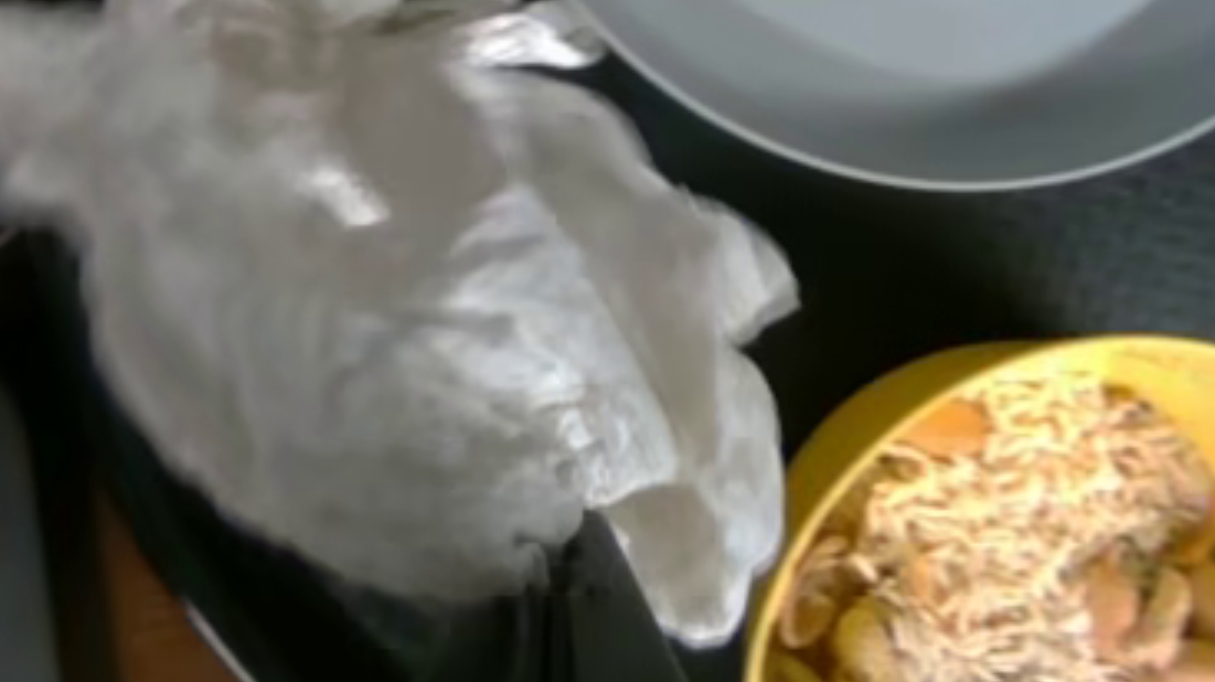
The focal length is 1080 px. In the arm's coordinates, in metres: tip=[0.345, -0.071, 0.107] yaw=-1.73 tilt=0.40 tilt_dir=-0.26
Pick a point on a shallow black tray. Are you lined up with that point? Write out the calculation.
Shallow black tray: pixel (1186, 246)
Going straight down, the gripper lands at: (531, 329)
Gap right in the image ≈ 0.132 m
Gap up in the image ≈ 0.016 m
Image right, in the arm's axes = (cos(yaw), sin(yaw)) = (cos(-1.73), sin(-1.73)) = (-0.159, -0.987)
Image up, in the arm's axes = (-sin(yaw), cos(yaw)) = (0.987, -0.159)
Move = gap right * image right + gap up * image up = 0.132 * (-0.159, -0.987) + 0.016 * (0.987, -0.159) = (-0.005, -0.133) m
Goal = tip + move = (0.345, -0.071) + (-0.005, -0.133) = (0.340, -0.204) m
Distance to move = sqrt((-0.005)^2 + (-0.133)^2) = 0.133 m
Lined up (within 0.02 m)? 0.133 >= 0.02, so no
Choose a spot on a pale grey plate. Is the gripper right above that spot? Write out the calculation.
Pale grey plate: pixel (965, 1)
Going straight down, the gripper lands at: (531, 329)
Gap right in the image ≈ 0.083 m
Gap up in the image ≈ 0.063 m
Image right, in the arm's axes = (cos(yaw), sin(yaw)) = (cos(-1.73), sin(-1.73)) = (-0.159, -0.987)
Image up, in the arm's axes = (-sin(yaw), cos(yaw)) = (0.987, -0.159)
Move = gap right * image right + gap up * image up = 0.083 * (-0.159, -0.987) + 0.063 * (0.987, -0.159) = (0.049, -0.092) m
Goal = tip + move = (0.345, -0.071) + (0.049, -0.092) = (0.394, -0.163) m
Distance to move = sqrt(0.049^2 + (-0.092)^2) = 0.104 m
Lined up (within 0.02 m)? 0.104 >= 0.02, so no
